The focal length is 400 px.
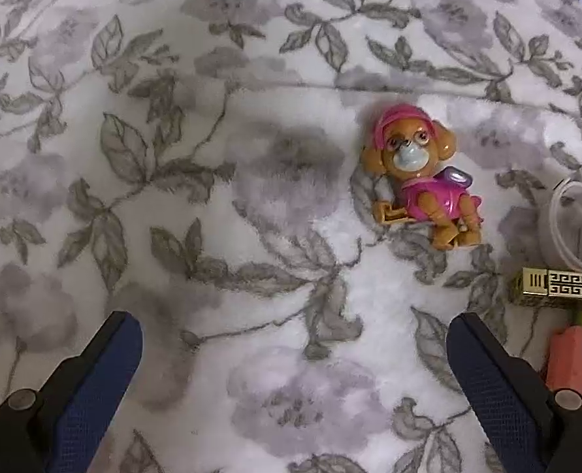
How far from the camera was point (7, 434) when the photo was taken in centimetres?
5.7

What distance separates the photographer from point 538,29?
256 mm

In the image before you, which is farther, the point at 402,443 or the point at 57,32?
the point at 57,32

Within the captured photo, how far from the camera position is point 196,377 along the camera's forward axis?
0.185m

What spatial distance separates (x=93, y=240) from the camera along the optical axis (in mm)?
202

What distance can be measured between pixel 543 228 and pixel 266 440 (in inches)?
7.46

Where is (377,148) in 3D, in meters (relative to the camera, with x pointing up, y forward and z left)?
(0.045, 0.201, -0.045)

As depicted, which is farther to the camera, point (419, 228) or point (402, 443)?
point (419, 228)

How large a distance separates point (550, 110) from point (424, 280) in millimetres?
163

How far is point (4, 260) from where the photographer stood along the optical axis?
0.645 feet

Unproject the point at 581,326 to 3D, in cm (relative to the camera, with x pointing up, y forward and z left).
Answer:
(-5.4, 17.6, -16.0)

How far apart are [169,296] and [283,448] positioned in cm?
9.5

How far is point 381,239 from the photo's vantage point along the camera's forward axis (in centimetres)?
20.6

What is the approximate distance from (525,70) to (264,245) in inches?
9.02

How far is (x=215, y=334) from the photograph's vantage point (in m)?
0.191

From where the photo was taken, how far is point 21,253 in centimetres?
19.8

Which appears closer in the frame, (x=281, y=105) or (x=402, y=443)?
(x=402, y=443)
